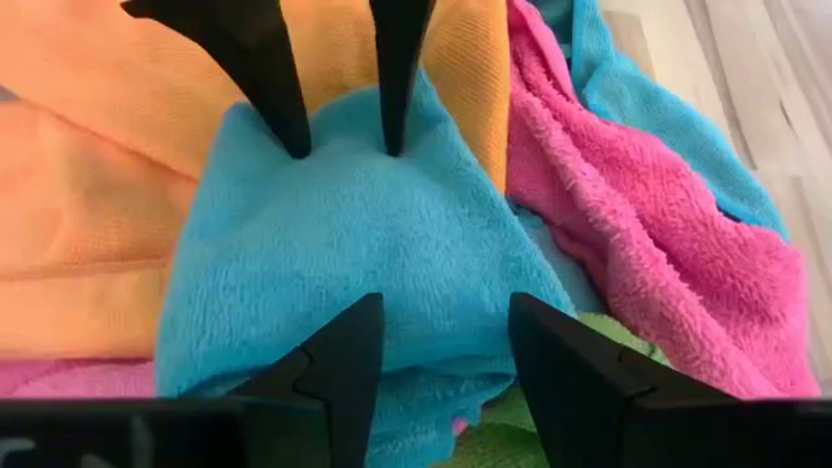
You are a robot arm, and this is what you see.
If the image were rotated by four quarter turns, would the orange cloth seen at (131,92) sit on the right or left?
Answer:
Left
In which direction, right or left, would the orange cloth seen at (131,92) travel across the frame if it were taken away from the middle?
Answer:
Left
